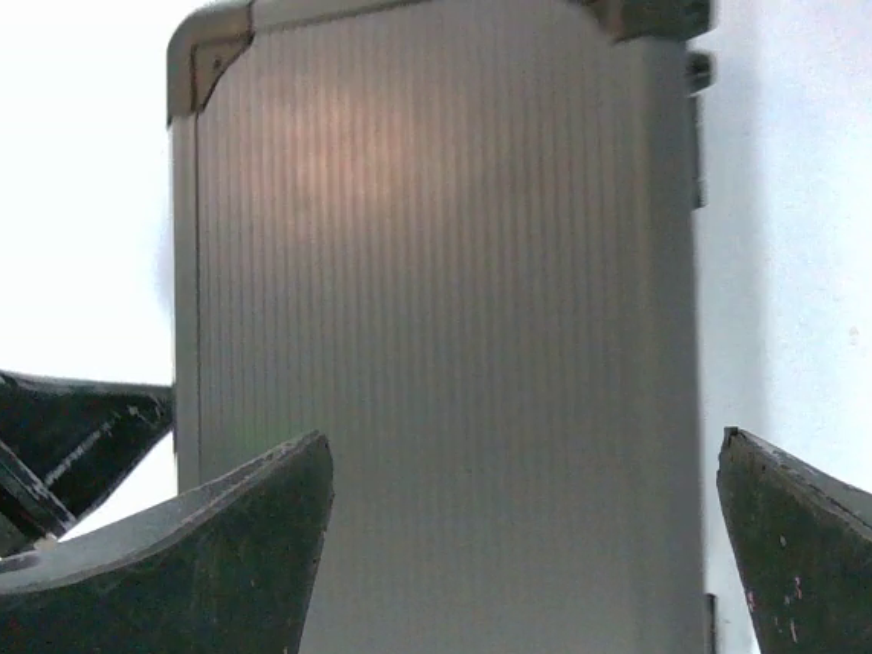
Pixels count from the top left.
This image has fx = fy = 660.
<question>In a straight line, how far is the case near (437, 171) from the fingertips? Answer in a sentence.</question>
<answer>The straight-line distance between the gripper tips and the case near (437, 171) is 12.1 centimeters.</answer>
